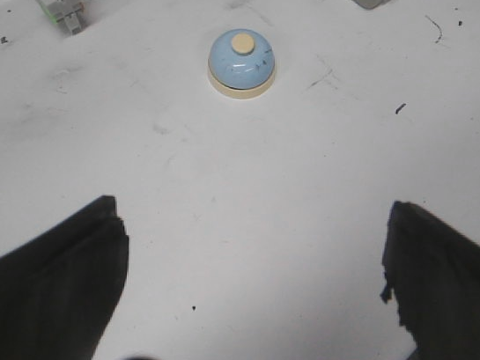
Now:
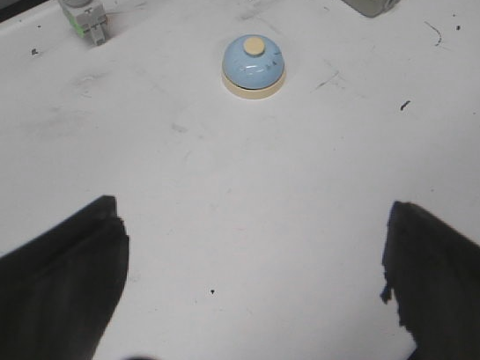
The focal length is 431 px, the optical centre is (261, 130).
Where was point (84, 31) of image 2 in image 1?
[58, 20]
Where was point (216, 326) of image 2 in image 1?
[197, 347]
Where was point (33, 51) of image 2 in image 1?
[3, 39]
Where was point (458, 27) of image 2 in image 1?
[460, 23]
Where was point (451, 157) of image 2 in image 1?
[446, 166]
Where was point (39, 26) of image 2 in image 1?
[9, 11]
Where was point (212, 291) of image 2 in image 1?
[194, 308]
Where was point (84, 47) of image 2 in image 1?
[59, 36]
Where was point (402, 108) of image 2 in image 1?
[397, 111]
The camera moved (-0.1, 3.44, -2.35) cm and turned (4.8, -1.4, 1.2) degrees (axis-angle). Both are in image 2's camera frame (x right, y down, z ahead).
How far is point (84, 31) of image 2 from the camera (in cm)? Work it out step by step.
Match in image 1: (58, 20)
Lens distortion: small
With the camera's turn undone = (58, 20) rotated by (-4.8, 1.4, -1.2) degrees = (72, 63)
Disparity in y = 63 - 31 = 32 px
Pixels from centre = 63 - 130 = -67 px
Depth = (focal length * move down - pixels from centre * move ahead) / disparity = (431 * 3.44 - (-67) * (-2.35)) / 32 = (1482.64 - 157.45) / 32 = 1325.19 / 32 = 41.4 cm
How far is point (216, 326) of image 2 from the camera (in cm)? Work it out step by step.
Match in image 1: (197, 347)
Lens distortion: small
With the camera's turn undone = (197, 347) rotated by (-4.8, 1.4, -1.2) degrees = (210, 395)
Disparity in y = 395 - 326 = 69 px
Pixels from centre = 395 - 130 = 265 px
Depth = (focal length * move down - pixels from centre * move ahead) / disparity = (431 * 3.44 - 265 * (-2.35)) / 69 = (1482.64 - (-622.75)) / 69 = 2105.39 / 69 = 30.5 cm
